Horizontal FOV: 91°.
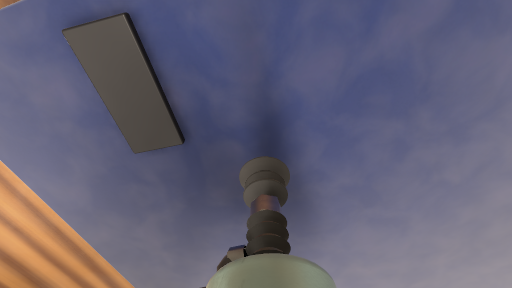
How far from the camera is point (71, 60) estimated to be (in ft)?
0.64

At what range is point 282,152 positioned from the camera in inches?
9.62

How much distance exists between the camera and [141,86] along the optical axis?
0.20 m

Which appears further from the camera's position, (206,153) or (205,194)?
(205,194)

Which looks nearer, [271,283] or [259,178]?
[271,283]

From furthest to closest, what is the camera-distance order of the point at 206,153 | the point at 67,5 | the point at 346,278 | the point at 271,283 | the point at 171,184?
1. the point at 346,278
2. the point at 171,184
3. the point at 206,153
4. the point at 67,5
5. the point at 271,283

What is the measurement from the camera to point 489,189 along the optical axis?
272mm

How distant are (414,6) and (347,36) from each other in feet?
0.16

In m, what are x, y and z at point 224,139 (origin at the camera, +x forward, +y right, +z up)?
(0.236, -0.030, 0.004)

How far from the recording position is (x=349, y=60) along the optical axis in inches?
7.78

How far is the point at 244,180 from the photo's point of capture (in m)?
0.12

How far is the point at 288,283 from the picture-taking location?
6.0cm

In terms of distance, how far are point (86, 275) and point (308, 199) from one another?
35.8 cm

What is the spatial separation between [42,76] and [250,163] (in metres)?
0.20

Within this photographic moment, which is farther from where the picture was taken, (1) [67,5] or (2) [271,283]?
(1) [67,5]

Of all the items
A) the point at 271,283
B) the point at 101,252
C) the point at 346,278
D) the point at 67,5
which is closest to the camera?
the point at 271,283

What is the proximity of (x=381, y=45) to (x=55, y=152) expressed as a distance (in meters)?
0.30

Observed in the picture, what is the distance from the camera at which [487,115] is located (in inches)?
8.82

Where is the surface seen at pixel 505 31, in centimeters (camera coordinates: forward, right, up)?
(18.7, 18.5, 8.3)

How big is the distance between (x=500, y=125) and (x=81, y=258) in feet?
1.71

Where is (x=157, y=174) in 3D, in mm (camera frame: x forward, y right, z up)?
(258, -101, -31)

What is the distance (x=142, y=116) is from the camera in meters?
0.21

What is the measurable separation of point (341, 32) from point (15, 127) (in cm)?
29.2
